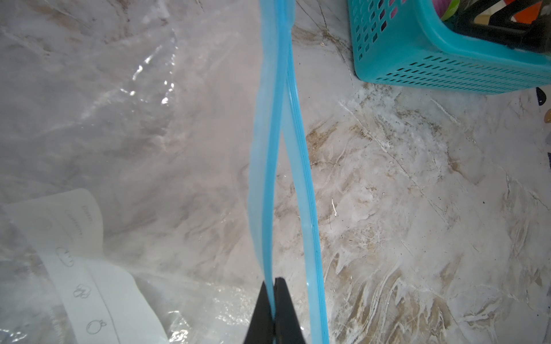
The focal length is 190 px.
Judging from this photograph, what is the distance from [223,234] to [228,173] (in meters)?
0.054

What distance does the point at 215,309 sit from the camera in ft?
0.580

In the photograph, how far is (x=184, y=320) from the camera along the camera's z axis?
0.553 feet

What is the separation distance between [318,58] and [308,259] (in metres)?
0.216

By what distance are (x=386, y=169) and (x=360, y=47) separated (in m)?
0.139

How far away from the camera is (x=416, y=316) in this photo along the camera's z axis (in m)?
0.247

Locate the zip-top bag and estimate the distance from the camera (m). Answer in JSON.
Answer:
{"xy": [143, 142], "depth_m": 0.168}

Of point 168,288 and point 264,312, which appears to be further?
point 168,288

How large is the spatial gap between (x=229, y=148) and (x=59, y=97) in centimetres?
13.6

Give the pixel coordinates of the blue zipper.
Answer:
[268, 178]

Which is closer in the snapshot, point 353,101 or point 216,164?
point 216,164

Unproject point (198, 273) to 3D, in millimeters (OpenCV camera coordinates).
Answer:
(-66, 77, 175)

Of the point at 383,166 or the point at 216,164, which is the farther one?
the point at 383,166

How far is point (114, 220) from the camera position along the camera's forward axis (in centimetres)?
15.9

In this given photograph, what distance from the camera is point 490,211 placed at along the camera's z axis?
0.305 metres

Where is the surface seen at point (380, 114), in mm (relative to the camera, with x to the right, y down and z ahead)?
(142, -82, 252)

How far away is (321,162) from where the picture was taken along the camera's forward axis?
22.0cm

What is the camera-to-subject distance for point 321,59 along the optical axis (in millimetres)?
230

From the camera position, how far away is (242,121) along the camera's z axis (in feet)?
0.643
